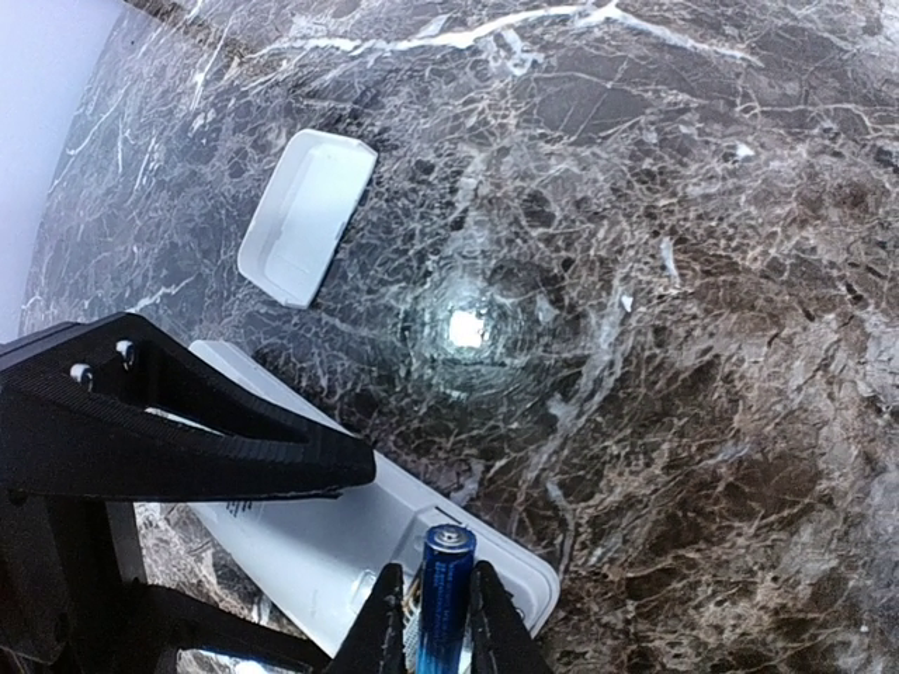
> If a person looks straight into the lens, is the blue battery at pixel (447, 562) on their right side relative to the small screw at pixel (86, 371)?
(a) no
(b) yes
a
> Working leftmost-first in the camera view, which should be grasped before the other, the blue battery at pixel (447, 562) or the small screw at pixel (86, 371)?
(a) the blue battery
(b) the small screw
b
> A horizontal line sweeps up the photo from the bottom edge. Which of the blue battery at pixel (447, 562) or the small screw at pixel (86, 371) does it touch first?
(a) the small screw
(b) the blue battery
b
> If the photo were rotated 90 degrees clockwise, which would be further right: the small screw at pixel (86, 371) or the blue battery at pixel (447, 562)?
(a) the small screw
(b) the blue battery
a
